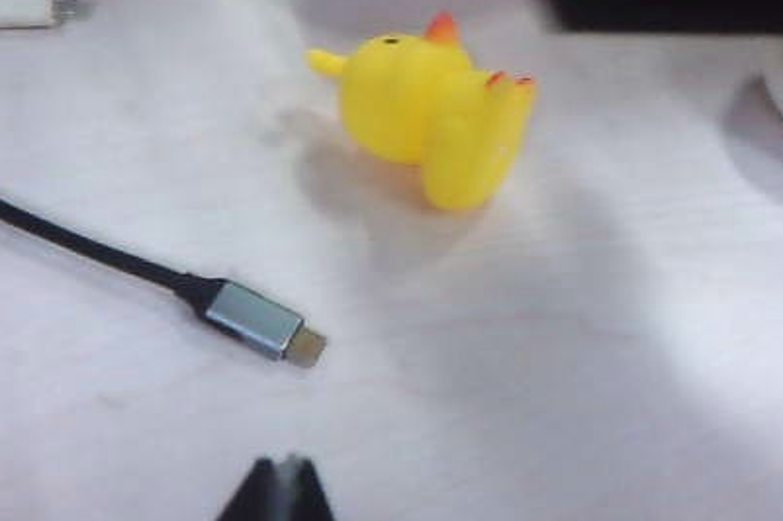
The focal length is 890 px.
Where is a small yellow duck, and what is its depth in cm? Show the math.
Position in the image: (421, 106)
Opposite edges: (363, 45), (510, 164)
Size in the image = sqrt((510 - 363)^2 + (164 - 45)^2) = 189 px
Real size: about 4.9 cm
Distance = focal length * real size / size in the image = 890 * 4.9 / 189 = 23.1 cm
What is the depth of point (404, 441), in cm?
19.0
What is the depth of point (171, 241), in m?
0.223
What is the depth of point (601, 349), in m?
0.207
